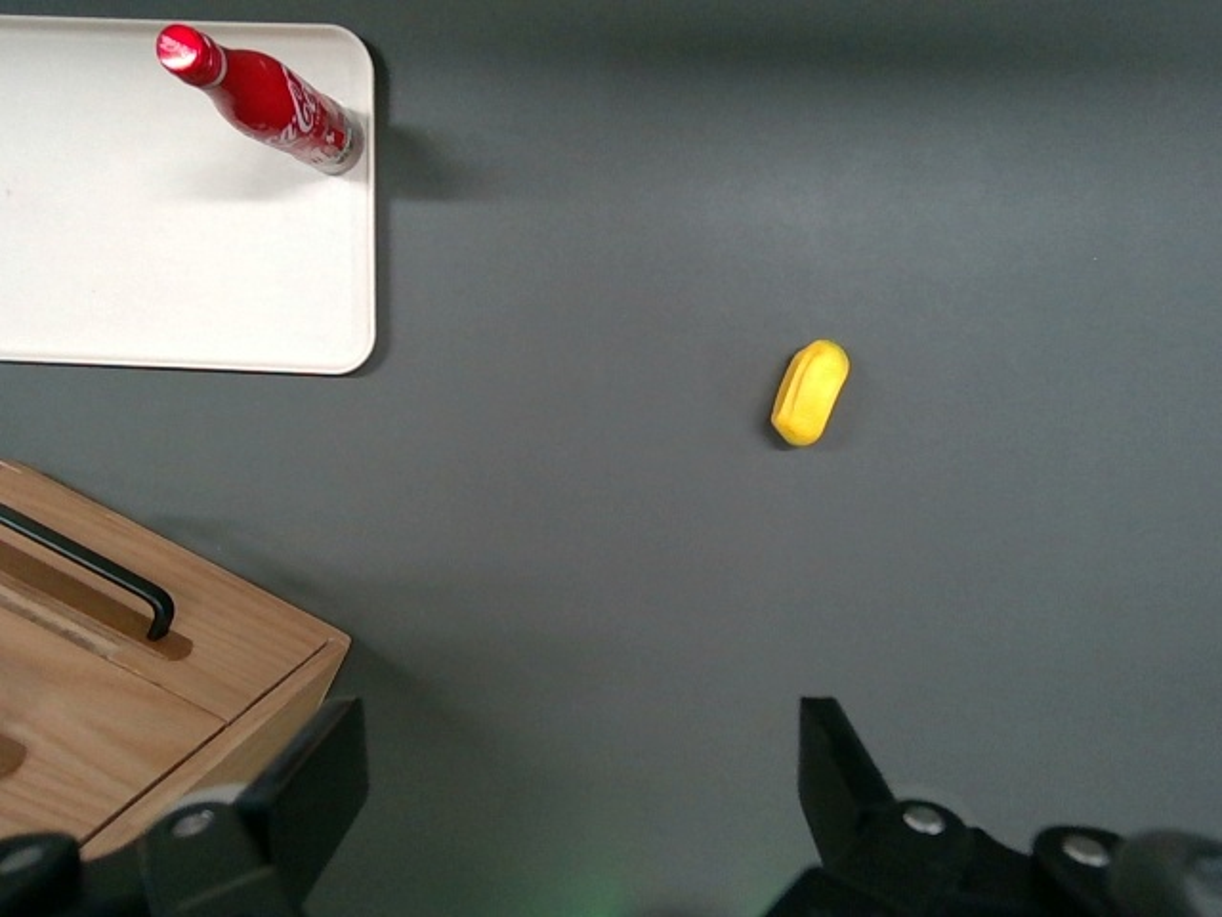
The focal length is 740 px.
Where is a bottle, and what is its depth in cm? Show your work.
Pixel: (256, 98)
Opposite edges: (234, 128), (282, 64)
Span in the image = √((282 − 234)² + (128 − 64)²) = 80 px
Actual span ≈ 5.1 cm
Distance = focal length × actual span / span in the image = 740 × 5.1 / 80 = 47.2 cm
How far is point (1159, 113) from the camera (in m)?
0.553
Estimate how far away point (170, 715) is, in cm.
44.9
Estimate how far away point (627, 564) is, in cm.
62.1
